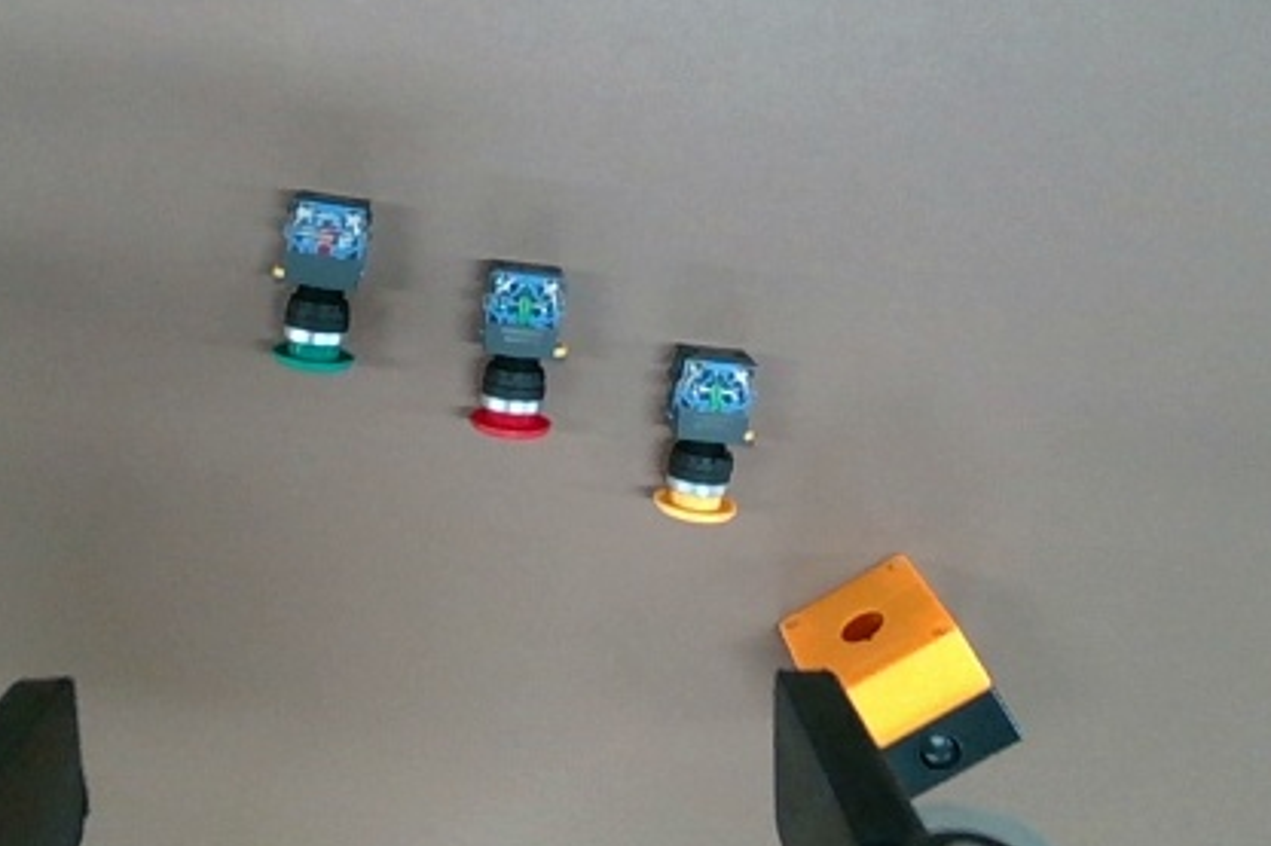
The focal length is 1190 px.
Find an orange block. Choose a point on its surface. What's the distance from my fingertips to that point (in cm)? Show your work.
Where the fingertips would meet: at (427, 694), depth: about 16.4 cm
Orange block: at (881, 627), depth: about 54.1 cm
Ahead = object depth - fingertip depth = 54.1 - 16.4 = 37.7 cm
Right of the fingertips: about 18.3 cm
Down from the fingertips: about 10.7 cm
Straight-line distance = sqrt(ahead^2 + right^2 + down^2) = sqrt(37.7^2 + 18.3^2 + 10.7^2) = 43.3 cm
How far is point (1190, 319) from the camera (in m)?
0.554
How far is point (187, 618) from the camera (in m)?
0.588
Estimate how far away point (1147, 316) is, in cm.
55.4
